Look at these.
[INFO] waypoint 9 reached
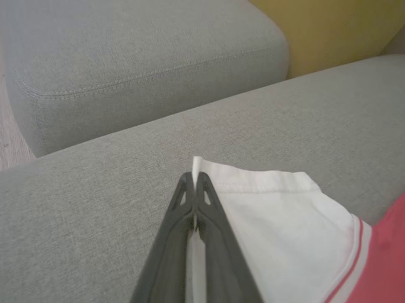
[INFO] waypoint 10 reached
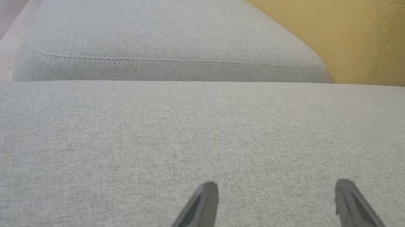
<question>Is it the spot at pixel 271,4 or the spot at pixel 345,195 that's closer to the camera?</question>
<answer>The spot at pixel 345,195</answer>
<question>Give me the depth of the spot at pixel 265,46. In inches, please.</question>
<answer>Approx. 23.3 inches</answer>
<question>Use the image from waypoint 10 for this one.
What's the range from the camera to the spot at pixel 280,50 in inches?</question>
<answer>Approx. 23.5 inches</answer>
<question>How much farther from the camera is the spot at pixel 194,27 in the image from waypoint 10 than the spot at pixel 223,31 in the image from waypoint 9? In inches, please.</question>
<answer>7.9 inches</answer>
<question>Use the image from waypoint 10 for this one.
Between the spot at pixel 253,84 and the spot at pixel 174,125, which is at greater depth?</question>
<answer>The spot at pixel 253,84</answer>
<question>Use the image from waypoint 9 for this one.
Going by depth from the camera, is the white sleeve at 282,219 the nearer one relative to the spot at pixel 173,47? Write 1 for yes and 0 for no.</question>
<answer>1</answer>
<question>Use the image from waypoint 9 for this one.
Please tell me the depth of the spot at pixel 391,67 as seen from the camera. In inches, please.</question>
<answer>Approx. 15.3 inches</answer>
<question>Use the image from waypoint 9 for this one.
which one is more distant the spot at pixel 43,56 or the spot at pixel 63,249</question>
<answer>The spot at pixel 43,56</answer>
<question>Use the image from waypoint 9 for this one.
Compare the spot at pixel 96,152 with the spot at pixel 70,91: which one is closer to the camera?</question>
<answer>The spot at pixel 96,152</answer>
